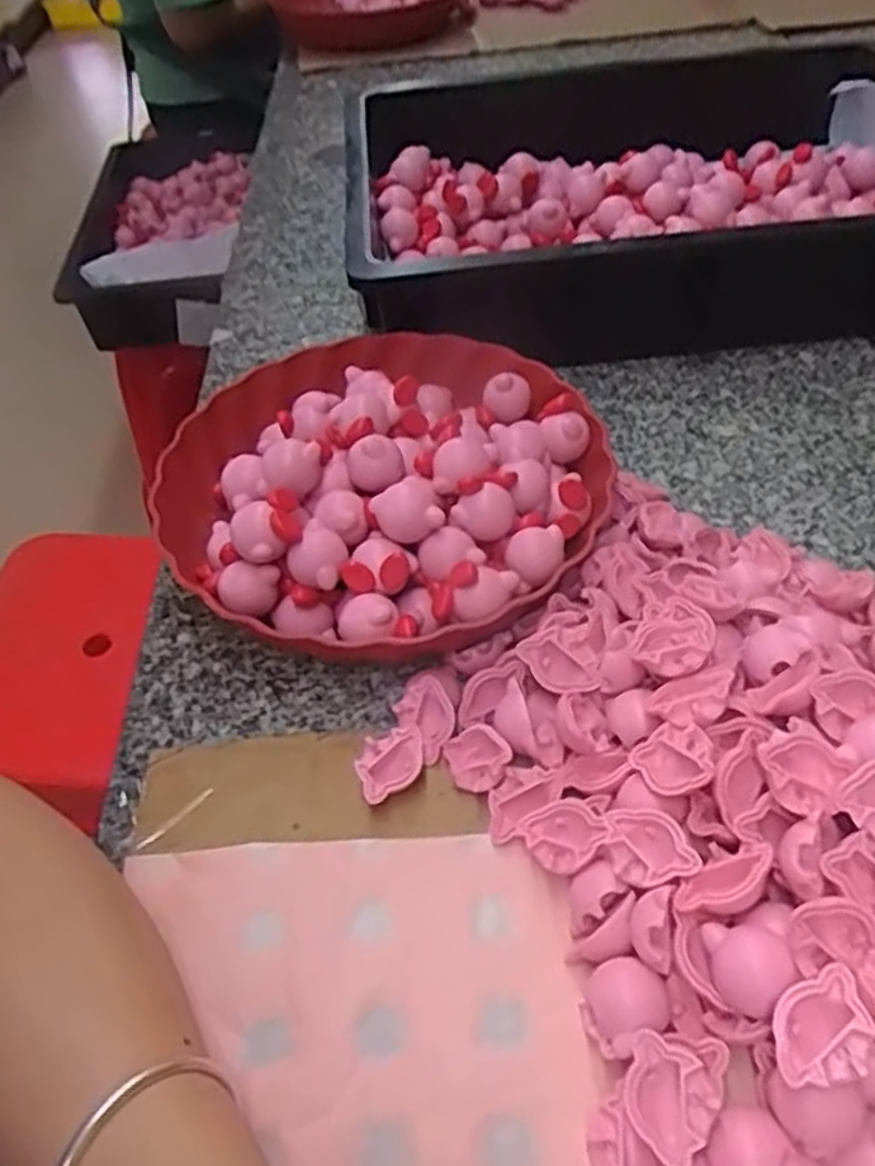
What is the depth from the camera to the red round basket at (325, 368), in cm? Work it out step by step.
Opposite edges: (148, 499), (612, 499)
True span across the line of sight ≈ 25.6 cm
Apparent span = 612 − 148 = 464 px
Focal length ≈ 860 px
Distance = focal length × true span / apparent span = 860 × 25.6 / 464 = 47.4 cm
